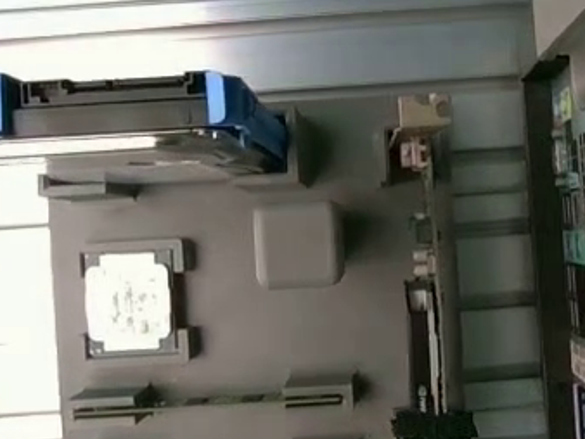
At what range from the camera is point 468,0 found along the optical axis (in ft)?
1.196

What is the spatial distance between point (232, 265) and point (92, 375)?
0.095 metres

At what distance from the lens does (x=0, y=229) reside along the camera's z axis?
0.399 meters

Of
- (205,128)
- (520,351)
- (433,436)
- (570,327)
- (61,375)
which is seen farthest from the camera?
(61,375)

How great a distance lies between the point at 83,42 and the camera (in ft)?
1.294

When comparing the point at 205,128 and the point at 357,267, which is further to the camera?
the point at 357,267

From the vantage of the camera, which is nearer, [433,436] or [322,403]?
[433,436]

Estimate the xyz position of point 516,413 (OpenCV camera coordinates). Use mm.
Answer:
(122, 107, 358)

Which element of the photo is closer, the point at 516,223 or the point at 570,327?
the point at 570,327

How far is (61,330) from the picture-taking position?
38.6 centimetres

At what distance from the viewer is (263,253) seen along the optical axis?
23.2cm

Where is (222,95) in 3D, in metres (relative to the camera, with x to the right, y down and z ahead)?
(-0.020, -0.038, 0.212)

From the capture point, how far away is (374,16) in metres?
0.372

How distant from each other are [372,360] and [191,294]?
0.337 ft

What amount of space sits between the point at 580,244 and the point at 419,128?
0.117 m

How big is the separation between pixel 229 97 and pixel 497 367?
228mm

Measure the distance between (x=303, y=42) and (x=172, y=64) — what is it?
7.3 cm

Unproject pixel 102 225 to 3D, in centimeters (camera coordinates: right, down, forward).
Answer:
(-9.9, 0.3, 38.1)

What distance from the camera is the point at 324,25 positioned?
376 millimetres

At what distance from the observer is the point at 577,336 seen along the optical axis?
32.4 cm

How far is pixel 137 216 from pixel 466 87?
19.0 centimetres

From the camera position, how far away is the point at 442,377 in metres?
0.285

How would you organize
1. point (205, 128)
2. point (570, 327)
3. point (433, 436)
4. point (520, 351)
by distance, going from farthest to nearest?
point (520, 351) → point (570, 327) → point (205, 128) → point (433, 436)
